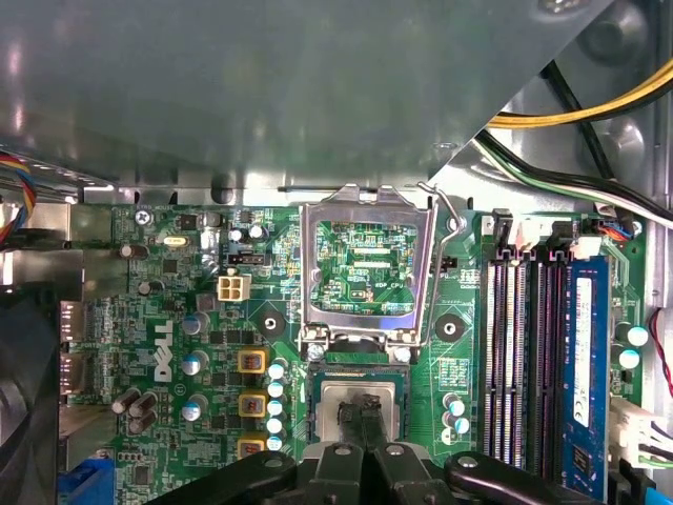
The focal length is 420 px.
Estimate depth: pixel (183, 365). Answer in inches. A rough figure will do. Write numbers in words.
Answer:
Seven inches.
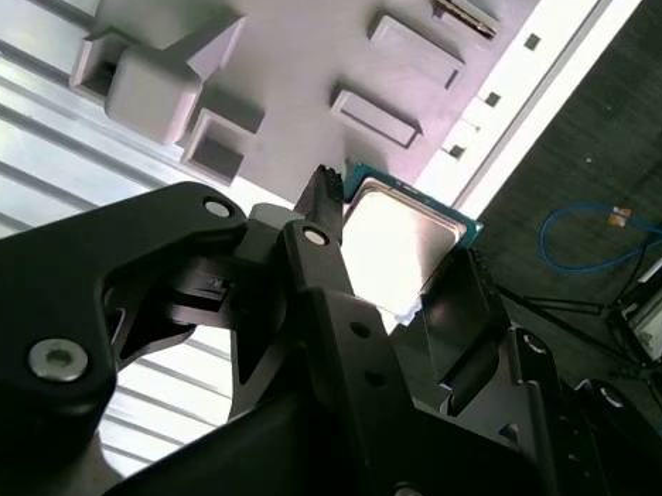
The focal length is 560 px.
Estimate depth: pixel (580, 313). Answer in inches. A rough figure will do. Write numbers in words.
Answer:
Fifty-five inches.
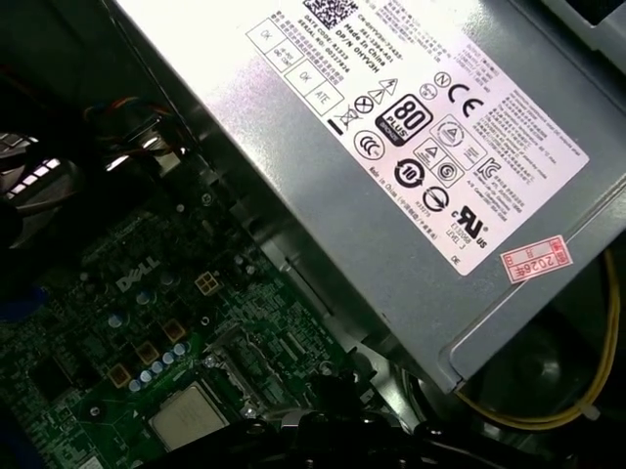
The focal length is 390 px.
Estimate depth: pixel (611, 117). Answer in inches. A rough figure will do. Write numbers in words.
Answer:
Four inches.
